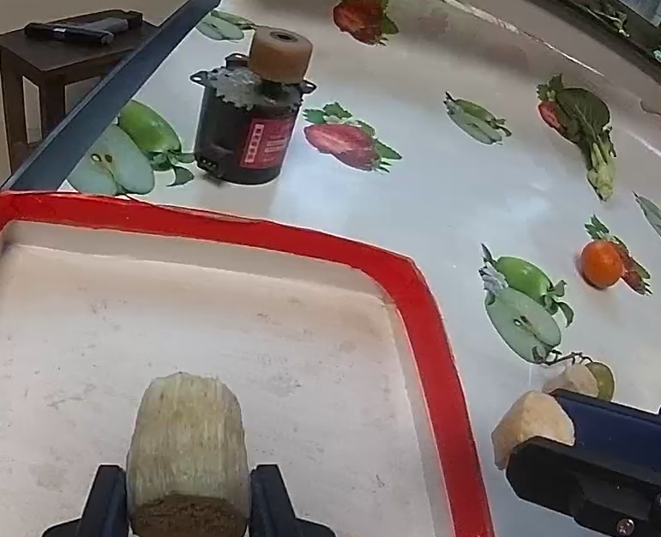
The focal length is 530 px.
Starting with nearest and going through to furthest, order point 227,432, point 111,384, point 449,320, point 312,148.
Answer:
1. point 227,432
2. point 111,384
3. point 449,320
4. point 312,148

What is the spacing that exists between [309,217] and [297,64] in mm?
91

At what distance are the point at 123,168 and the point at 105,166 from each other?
1.2cm

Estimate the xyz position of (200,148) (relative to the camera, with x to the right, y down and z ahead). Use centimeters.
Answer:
(-7.5, -7.3, 30.7)

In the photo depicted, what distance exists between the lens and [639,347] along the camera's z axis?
35.8cm

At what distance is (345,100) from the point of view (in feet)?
1.47

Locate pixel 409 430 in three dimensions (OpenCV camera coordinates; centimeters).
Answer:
(3.8, 7.1, 23.1)

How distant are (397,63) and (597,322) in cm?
34.1

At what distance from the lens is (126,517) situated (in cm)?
9.8

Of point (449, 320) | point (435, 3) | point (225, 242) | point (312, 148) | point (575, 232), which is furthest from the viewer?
point (435, 3)

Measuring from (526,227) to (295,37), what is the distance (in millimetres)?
230

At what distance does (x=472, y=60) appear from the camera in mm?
592

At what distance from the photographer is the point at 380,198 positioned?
356 mm

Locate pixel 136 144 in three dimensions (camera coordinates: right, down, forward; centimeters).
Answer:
(-11.1, -7.6, 29.3)

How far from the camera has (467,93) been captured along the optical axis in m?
0.57

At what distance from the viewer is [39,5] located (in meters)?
1.21

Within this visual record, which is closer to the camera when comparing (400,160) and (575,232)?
(400,160)

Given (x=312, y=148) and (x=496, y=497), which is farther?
(x=312, y=148)

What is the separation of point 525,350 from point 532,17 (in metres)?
1.23

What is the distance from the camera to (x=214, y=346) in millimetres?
216

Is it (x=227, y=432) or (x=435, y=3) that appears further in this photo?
(x=435, y=3)

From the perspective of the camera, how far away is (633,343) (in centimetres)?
35.8
